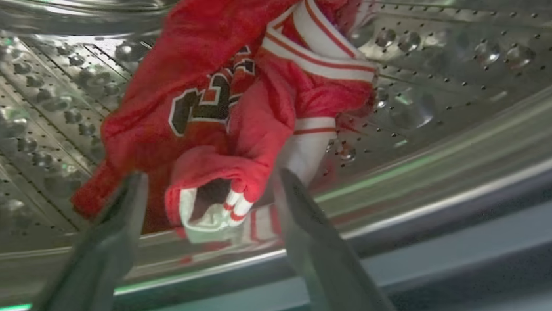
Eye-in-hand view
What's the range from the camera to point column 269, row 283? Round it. It's about 13 cm away.
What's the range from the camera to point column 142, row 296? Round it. It's about 12 cm away.
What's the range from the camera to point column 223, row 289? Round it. It's about 13 cm away.
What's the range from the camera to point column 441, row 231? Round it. It's about 13 cm away.
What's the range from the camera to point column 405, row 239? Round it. It's about 13 cm away.
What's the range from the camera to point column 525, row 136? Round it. It's about 13 cm away.
